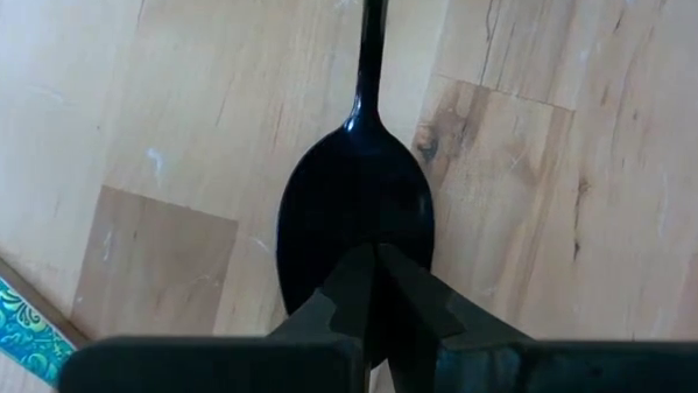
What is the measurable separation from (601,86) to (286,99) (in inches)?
3.64

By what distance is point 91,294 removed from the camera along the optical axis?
0.367ft

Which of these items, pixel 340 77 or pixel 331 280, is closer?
pixel 331 280

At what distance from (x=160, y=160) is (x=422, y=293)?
85 mm

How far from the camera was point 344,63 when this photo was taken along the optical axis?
0.110 metres

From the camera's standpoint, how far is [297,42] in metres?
0.110

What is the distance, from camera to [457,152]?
112 millimetres

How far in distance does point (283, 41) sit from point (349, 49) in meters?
0.019

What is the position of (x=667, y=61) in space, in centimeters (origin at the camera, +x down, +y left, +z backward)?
(-3.9, -9.2, -11.1)

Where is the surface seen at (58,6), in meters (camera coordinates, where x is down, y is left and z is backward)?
(-0.056, 0.086, -0.109)

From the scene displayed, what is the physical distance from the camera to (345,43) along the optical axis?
11.0cm

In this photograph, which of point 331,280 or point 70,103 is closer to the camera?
point 331,280

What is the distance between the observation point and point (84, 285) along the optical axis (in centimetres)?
11.2

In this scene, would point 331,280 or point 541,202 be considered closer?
point 331,280

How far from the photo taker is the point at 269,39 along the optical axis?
0.110m

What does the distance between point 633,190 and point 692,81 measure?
0.117 feet

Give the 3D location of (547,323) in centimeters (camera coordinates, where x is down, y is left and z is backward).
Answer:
(3.8, -5.9, -11.4)

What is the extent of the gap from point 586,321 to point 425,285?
2.68 inches

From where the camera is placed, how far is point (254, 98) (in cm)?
11.1

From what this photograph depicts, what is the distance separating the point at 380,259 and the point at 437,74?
0.057 metres

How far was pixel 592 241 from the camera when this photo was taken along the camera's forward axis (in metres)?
0.113
